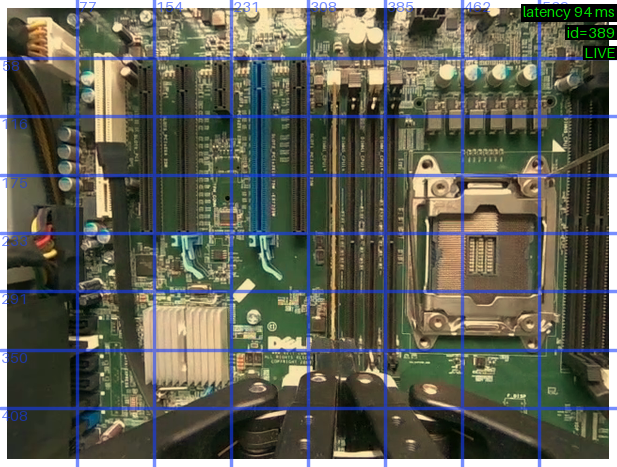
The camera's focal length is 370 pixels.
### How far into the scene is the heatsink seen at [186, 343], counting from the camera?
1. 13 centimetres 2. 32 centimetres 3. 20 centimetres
3.

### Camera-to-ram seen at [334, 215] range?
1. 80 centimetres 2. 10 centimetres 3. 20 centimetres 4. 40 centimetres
3.

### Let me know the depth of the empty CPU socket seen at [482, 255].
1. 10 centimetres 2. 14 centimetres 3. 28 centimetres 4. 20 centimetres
4.

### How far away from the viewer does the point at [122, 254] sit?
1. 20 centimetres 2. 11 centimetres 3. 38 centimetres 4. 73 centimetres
1.

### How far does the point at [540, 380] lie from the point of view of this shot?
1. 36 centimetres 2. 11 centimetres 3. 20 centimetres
3.

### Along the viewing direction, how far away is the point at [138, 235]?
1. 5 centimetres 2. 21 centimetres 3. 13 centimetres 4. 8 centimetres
2.

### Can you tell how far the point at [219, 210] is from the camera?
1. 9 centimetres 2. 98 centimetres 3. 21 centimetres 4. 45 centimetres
3.

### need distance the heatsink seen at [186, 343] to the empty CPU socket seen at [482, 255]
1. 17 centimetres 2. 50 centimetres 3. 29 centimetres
1.

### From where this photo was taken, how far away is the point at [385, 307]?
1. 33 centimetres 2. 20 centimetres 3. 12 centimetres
2.

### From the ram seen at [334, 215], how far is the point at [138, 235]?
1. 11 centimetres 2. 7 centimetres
1.

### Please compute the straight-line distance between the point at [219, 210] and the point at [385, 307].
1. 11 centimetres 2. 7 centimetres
1.

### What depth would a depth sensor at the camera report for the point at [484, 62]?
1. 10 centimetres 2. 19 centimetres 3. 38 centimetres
2.

